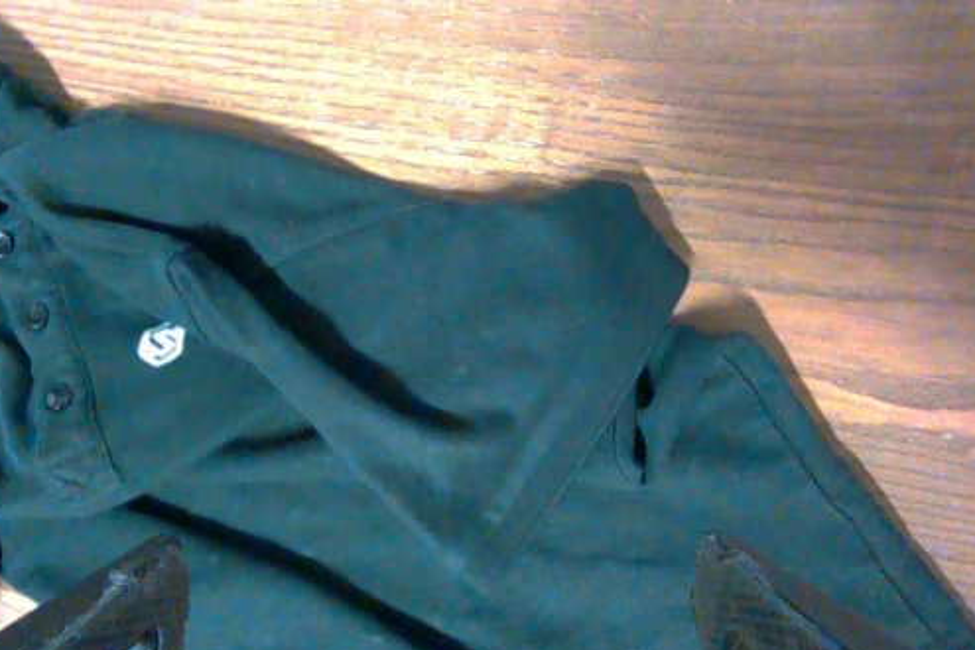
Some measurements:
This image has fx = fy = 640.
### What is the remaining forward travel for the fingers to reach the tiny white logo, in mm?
179

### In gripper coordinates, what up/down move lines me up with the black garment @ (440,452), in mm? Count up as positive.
-64

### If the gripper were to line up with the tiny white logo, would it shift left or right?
left

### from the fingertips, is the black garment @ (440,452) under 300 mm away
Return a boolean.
true

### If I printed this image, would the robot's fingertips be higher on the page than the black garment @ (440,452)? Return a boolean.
false

